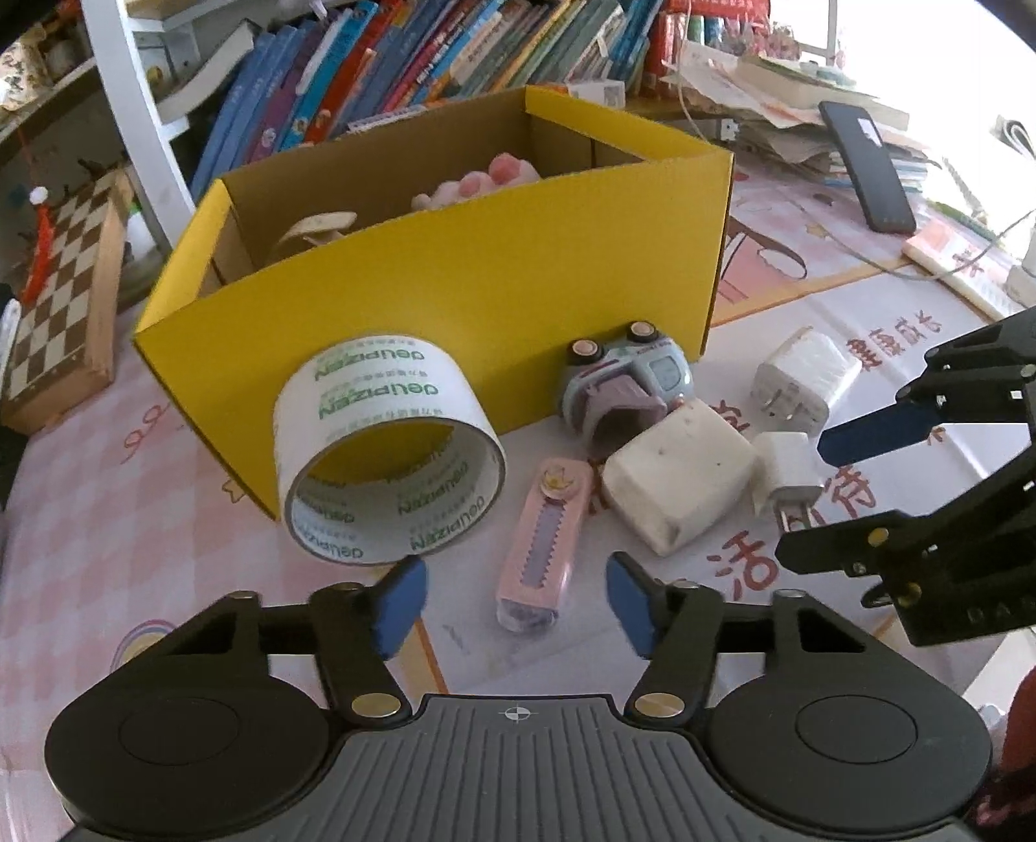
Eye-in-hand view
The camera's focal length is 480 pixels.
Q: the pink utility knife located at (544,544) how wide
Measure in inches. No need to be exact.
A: 1 in
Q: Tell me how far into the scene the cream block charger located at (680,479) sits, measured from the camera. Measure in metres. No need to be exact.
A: 0.17 m
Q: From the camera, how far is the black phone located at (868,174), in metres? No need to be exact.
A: 0.34 m
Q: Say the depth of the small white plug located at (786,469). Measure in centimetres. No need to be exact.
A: 17 cm
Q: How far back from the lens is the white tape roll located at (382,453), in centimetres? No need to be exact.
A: 21 cm
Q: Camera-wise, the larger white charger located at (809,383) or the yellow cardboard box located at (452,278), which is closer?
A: the yellow cardboard box
